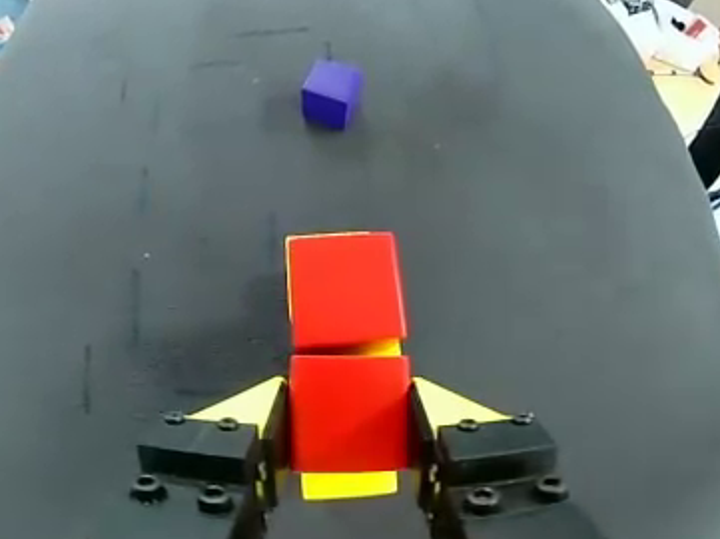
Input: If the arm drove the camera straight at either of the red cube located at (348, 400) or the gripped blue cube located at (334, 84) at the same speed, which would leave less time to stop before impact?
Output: the red cube
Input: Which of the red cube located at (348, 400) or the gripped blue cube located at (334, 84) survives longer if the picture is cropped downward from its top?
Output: the red cube
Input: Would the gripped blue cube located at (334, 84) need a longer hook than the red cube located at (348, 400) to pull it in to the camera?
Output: yes
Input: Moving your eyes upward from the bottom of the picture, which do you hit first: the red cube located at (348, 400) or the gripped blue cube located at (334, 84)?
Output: the red cube
